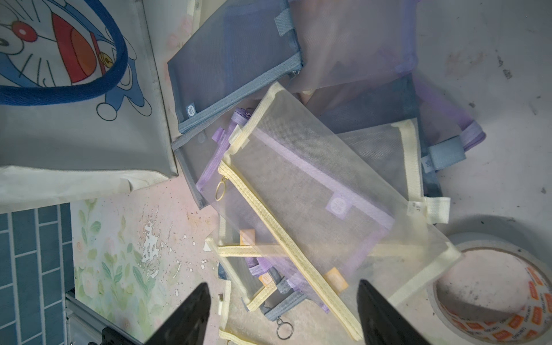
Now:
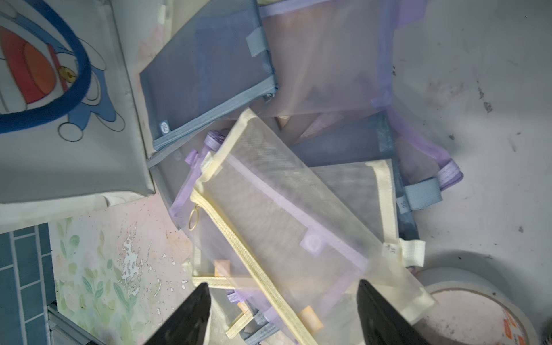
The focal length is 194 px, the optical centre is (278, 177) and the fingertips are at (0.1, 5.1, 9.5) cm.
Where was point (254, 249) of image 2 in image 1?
[280, 216]
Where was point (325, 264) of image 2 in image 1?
[350, 226]
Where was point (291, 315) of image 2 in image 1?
[317, 276]
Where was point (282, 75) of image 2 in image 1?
[307, 53]
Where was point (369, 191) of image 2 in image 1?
[393, 152]
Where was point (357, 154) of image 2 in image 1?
[381, 118]
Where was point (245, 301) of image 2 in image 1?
[270, 269]
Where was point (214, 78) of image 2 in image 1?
[242, 60]
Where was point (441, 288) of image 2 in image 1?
[465, 248]
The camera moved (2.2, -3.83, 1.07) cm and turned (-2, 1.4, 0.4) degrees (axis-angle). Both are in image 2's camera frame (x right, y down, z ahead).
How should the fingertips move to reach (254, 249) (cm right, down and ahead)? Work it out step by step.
In image 1: (280, 216)
Lens distortion: small
Corrected for the turn = (280, 216) rotated by (2, -1.4, -0.4) degrees = (276, 209)
Disparity in y = 209 - 249 = -40 px
Pixels from centre = 209 - 177 = 32 px
Depth = (focal length * move down - pixels from centre * move ahead) / disparity = (194 * (-3.83) - 32 * 1.07) / (-40) = (-743.02 - 34.24) / (-40) = -777.26 / (-40) = 19.4 cm
Right of the camera ~ -2.4 cm
Down from the camera ~ 6.7 cm
Offset = (right, down, depth) - fingertips = (-2.4, 6.7, 19.4) - (0.1, 5.1, 9.5) = (-2.5, 1.6, 9.9) cm
Between the fingers? no
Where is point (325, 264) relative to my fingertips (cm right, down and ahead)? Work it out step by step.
In image 1: (350, 226)
Lens distortion: small
Corrected for the turn = (350, 226) rotated by (2, -1.4, -0.4) degrees = (344, 218)
Disparity in y = 218 - 264 = -46 px
Pixels from centre = 218 - 177 = 41 px
Depth = (focal length * move down - pixels from centre * move ahead) / disparity = (194 * (-3.83) - 41 * 1.07) / (-46) = (-743.02 - 43.87) / (-46) = -786.89 / (-46) = 17.1 cm
Right of the camera ~ 4.1 cm
Down from the camera ~ 7.1 cm
Offset = (right, down, depth) - fingertips = (4.1, 7.1, 17.1) - (0.1, 5.1, 9.5) = (4.0, 2.0, 7.6) cm
Between the fingers? no
